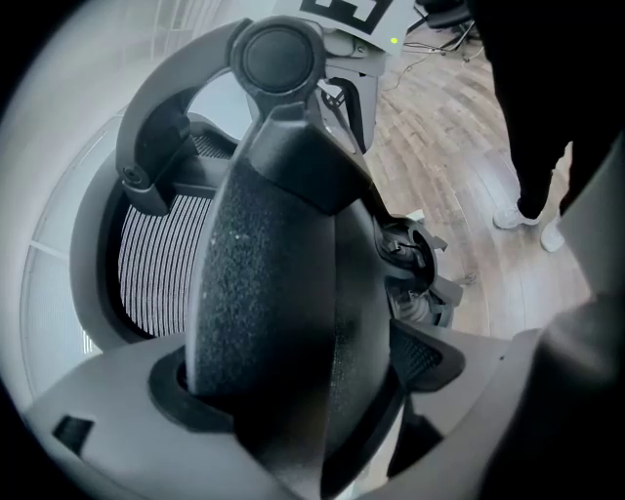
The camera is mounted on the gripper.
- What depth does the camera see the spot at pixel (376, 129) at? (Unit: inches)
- 49.2in
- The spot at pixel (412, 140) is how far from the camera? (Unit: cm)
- 89.6cm
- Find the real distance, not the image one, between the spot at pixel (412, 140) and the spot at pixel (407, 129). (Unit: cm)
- 15.9cm
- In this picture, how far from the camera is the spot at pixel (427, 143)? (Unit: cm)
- 78.9cm
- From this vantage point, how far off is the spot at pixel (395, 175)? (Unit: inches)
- 40.5in
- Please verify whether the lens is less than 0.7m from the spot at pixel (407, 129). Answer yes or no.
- no
